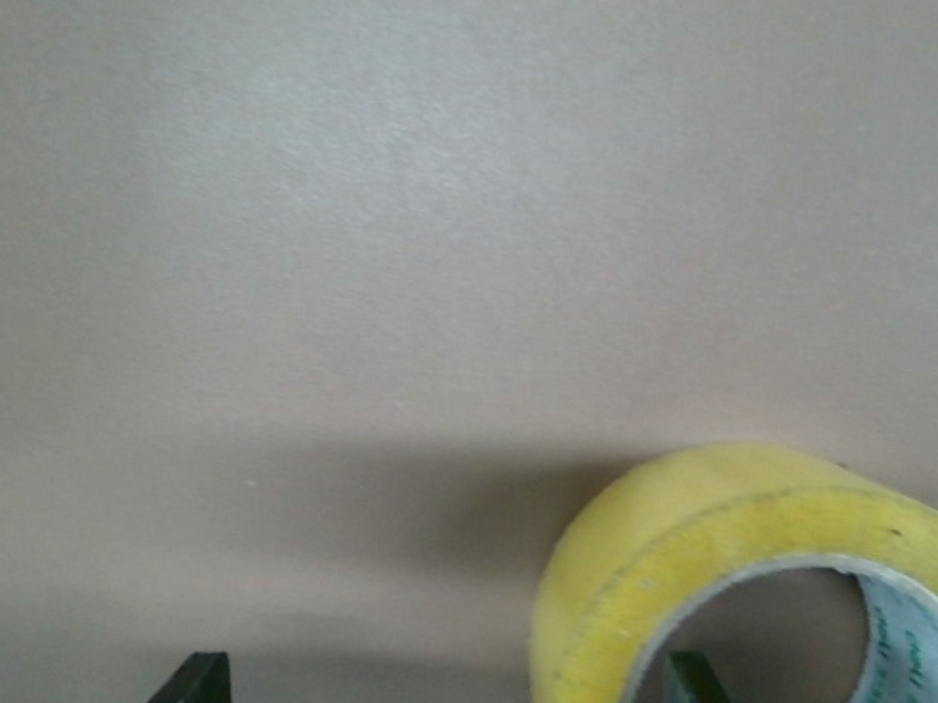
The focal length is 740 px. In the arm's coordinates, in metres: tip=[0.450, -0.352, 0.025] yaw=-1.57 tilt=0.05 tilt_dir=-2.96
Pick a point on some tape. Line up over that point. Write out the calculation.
Tape: at (717, 555)
Where the gripper would land: (455, 607)
Offset right in the picture ≈ 0.055 m
Offset up in the picture ≈ 0.030 m
Picture right, in the arm's axes = (cos(yaw), sin(yaw)) = (cos(-1.57), sin(-1.57)) = (0.001, -1.000)
Picture up, in the arm's axes = (-sin(yaw), cos(yaw)) = (1.000, 0.001)
Move = offset right * picture right + offset up * picture up = 0.055 * (0.001, -1.000) + 0.030 * (1.000, 0.001) = (0.030, -0.055) m
Goal = tip + move = (0.450, -0.352) + (0.030, -0.055) = (0.480, -0.407) m
Length of the move = sqrt(0.030^2 + (-0.055)^2) = 0.063 m
Lined up to begin with (within 0.02 m)? 0.063 >= 0.02, so no
